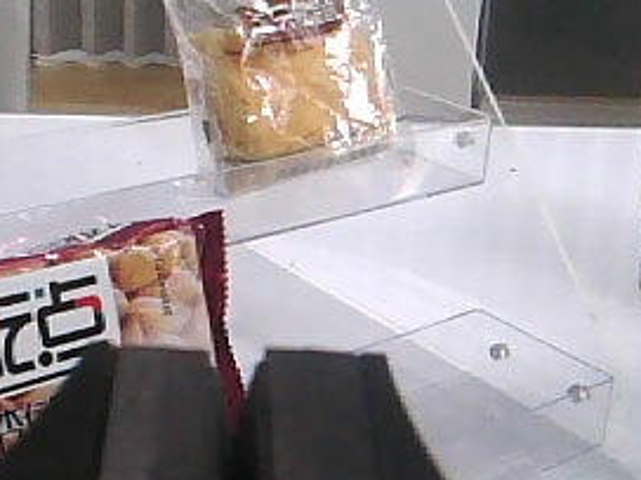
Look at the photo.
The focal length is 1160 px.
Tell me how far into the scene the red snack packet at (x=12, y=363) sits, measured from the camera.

33.9 cm.

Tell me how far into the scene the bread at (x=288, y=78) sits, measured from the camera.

46.4 cm.

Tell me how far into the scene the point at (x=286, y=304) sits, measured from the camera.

61.5 cm.

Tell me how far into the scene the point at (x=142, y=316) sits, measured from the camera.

36.6 cm.

